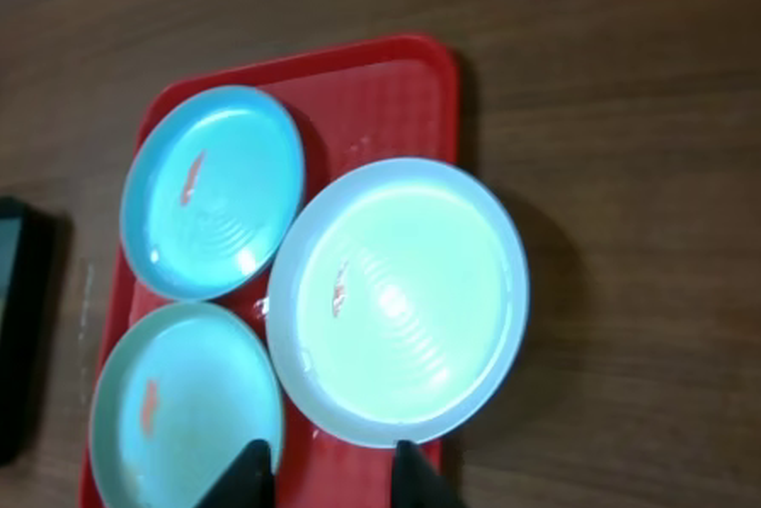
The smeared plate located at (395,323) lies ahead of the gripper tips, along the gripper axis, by 247 millimetres.
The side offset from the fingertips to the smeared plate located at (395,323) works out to 41 millimetres right.
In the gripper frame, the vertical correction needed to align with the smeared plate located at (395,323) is 119 millimetres down.
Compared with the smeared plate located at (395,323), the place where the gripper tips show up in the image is lower.
